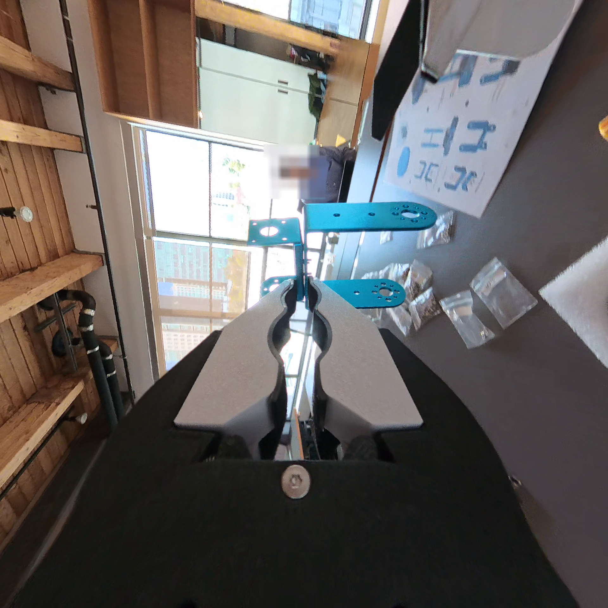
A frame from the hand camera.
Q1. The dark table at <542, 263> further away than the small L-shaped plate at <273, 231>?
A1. yes

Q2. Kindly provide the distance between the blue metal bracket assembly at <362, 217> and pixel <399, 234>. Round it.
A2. 37cm

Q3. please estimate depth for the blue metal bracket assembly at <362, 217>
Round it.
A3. 12cm

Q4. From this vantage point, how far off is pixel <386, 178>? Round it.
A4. 51cm

